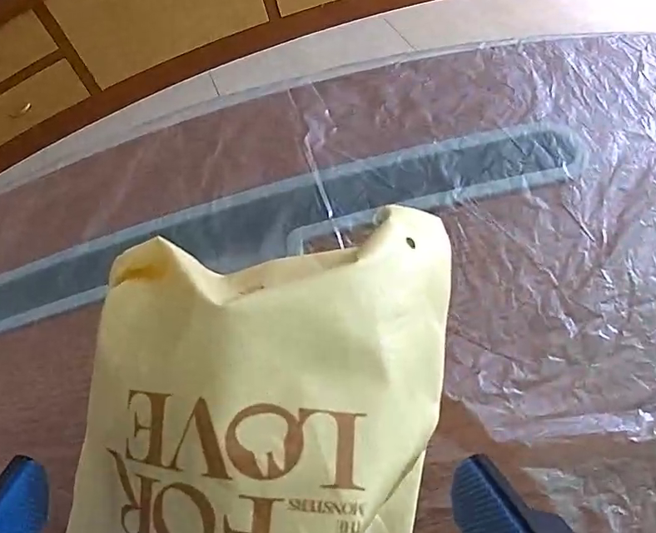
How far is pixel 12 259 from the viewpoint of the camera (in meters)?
0.195

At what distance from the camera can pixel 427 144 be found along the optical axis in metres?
0.194

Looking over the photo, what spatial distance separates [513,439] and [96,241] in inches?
6.62

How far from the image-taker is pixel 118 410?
0.086 meters

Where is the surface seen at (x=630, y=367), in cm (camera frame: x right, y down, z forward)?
(9.8, 2.9, 14.2)

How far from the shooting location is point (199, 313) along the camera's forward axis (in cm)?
8.6

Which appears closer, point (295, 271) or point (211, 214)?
point (295, 271)

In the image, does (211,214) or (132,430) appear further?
(211,214)

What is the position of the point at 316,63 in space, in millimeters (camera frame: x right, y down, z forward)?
(-19, -595, 1425)

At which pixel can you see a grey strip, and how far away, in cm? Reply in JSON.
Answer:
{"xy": [279, 216], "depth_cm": 18.5}

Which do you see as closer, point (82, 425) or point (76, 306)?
point (82, 425)

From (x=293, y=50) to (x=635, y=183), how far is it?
145.5cm

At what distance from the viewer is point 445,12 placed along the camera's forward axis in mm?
1495

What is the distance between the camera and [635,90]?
202 millimetres

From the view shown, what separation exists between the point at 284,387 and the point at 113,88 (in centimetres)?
152.9

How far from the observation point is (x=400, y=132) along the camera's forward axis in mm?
199

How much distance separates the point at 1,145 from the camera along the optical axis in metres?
1.325

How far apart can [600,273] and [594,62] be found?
121 mm
